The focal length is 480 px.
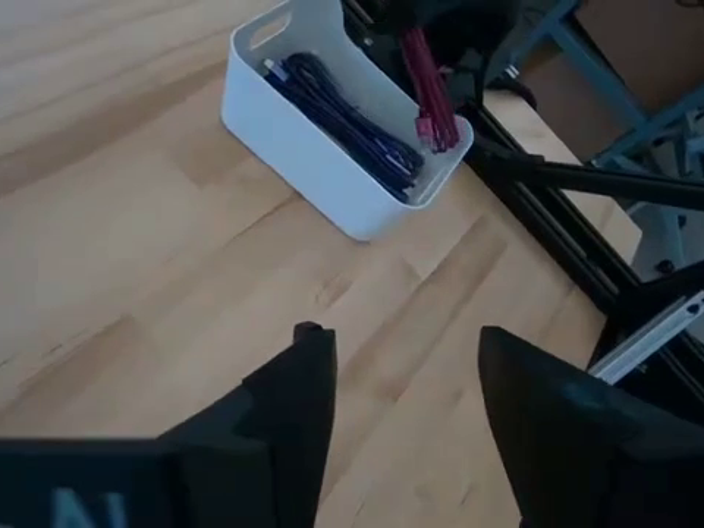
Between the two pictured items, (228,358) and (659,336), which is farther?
(659,336)

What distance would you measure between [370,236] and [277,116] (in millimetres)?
127

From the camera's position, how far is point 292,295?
381 millimetres

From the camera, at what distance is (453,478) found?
1.249ft

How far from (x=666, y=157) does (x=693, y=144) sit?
0.227 metres

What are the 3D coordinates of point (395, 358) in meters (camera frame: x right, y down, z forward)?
(0.037, 0.080, 0.400)

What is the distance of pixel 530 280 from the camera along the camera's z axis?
51.1cm

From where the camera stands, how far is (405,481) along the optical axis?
0.361 metres

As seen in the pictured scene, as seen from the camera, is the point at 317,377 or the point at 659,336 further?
the point at 659,336

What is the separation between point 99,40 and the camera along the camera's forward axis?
395 millimetres

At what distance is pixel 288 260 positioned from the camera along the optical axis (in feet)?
1.284

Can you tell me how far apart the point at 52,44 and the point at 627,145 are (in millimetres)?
2301

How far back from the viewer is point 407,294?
0.431 meters

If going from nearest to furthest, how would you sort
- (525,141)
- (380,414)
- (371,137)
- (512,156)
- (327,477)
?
(327,477), (380,414), (371,137), (512,156), (525,141)

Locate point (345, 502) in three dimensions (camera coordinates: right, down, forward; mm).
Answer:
(-5, 170, 337)

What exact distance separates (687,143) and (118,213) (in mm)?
2342

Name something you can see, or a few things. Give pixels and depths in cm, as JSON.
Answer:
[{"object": "bin", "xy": [321, 176], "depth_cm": 38.4}]

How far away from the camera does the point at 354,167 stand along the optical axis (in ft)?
1.162
